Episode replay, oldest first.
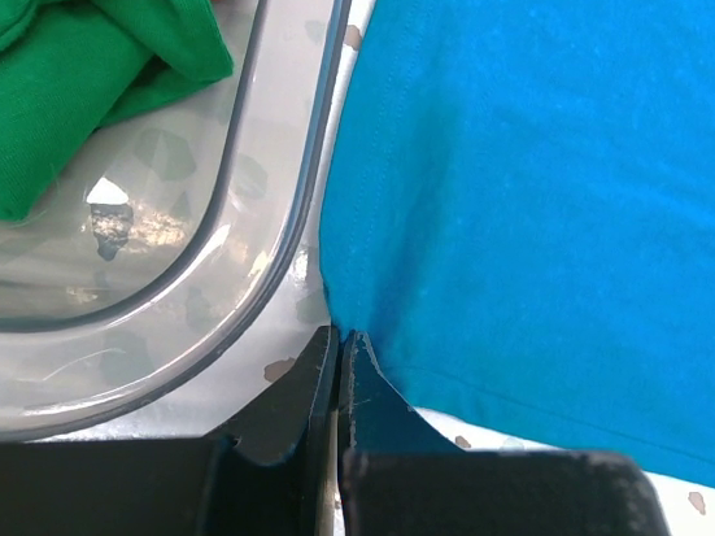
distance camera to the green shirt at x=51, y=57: 0.125 meters
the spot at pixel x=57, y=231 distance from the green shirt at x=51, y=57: 0.051 meters
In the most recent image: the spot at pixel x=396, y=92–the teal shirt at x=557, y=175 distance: 0.068 meters
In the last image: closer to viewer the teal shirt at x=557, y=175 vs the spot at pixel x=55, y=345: The spot at pixel x=55, y=345
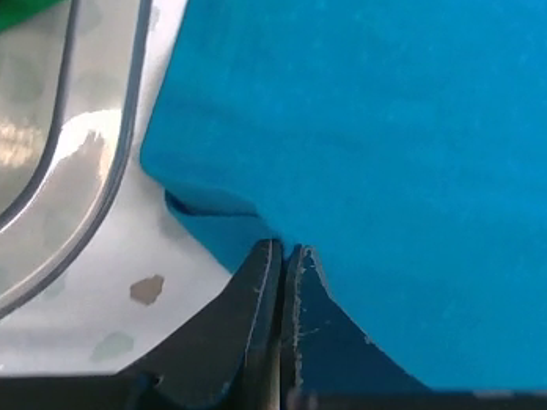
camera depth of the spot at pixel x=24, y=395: 0.035 meters
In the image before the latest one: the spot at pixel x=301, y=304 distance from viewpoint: 0.166 meters
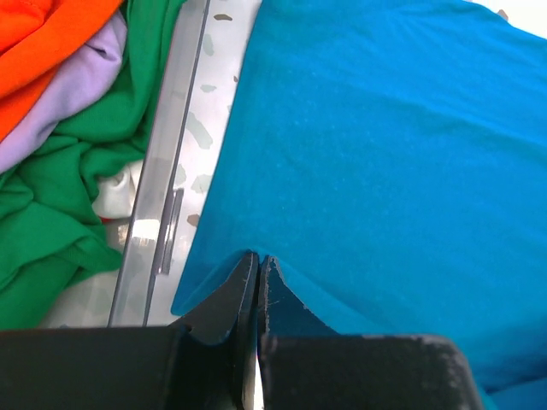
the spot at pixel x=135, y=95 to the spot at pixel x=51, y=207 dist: 0.074 meters
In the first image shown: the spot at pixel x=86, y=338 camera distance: 0.152 meters
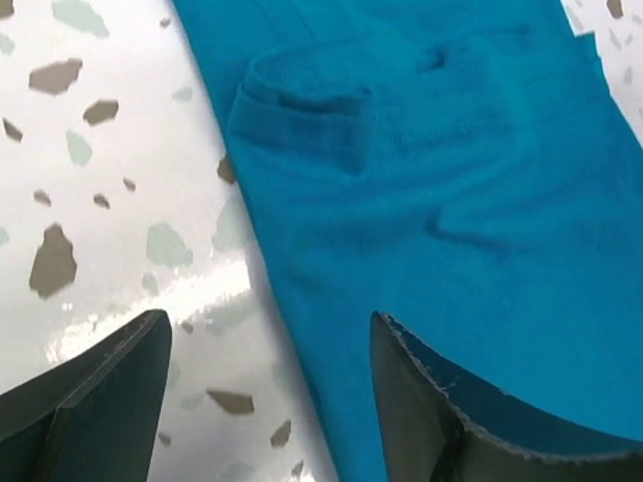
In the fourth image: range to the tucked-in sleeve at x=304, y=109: 0.218 meters
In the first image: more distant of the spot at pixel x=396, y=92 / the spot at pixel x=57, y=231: The spot at pixel x=396, y=92
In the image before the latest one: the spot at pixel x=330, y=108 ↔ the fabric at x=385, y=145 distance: 0.054 meters
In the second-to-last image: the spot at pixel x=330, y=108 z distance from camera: 0.266 meters
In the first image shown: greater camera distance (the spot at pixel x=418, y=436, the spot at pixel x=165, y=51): The spot at pixel x=165, y=51
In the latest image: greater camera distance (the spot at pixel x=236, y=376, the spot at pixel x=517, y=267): The spot at pixel x=517, y=267
